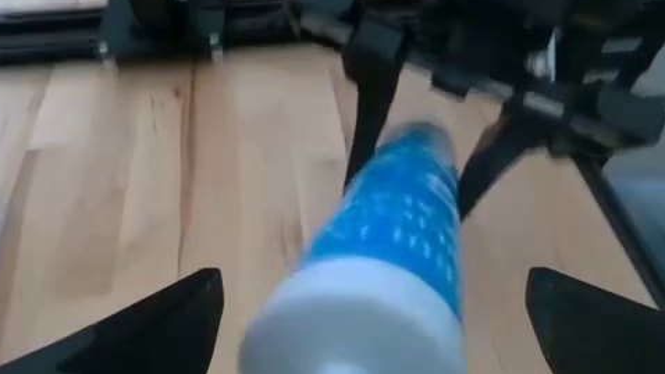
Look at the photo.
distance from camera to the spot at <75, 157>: 15 inches
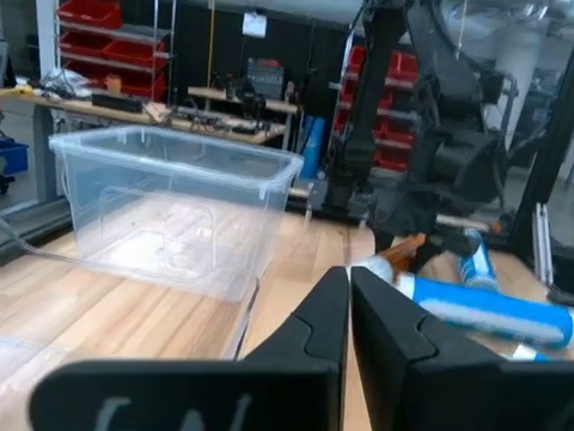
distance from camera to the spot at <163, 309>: 16 inches
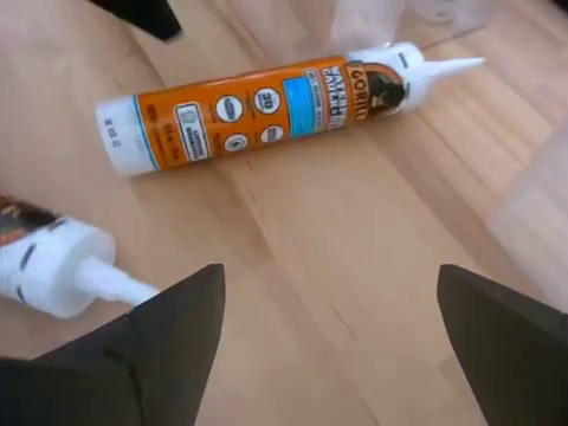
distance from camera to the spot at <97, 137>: 11 inches
